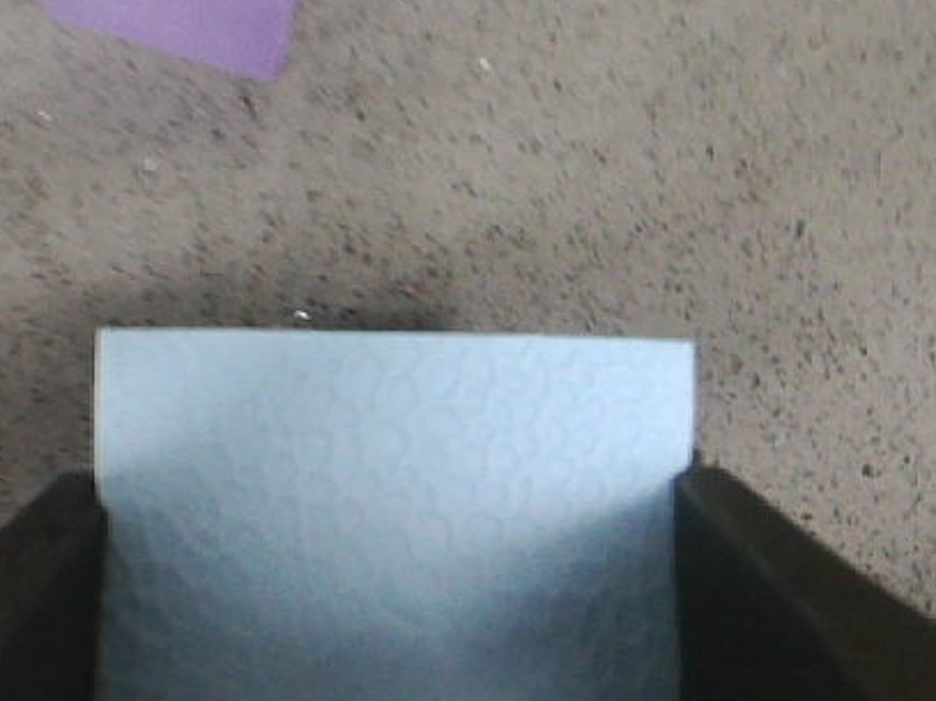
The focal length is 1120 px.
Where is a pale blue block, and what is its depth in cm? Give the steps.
Pixel: (392, 594)
Endpoints: (104, 607), (672, 607)
Size in pixels = 672 - 104 = 568 px
Actual size ~ 5.4 cm
Distance = focal length * actual size / size in pixels = 1120 * 5.4 / 568 = 10.6 cm
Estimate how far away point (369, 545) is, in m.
0.108
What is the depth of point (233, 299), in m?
0.274
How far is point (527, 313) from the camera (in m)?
0.287
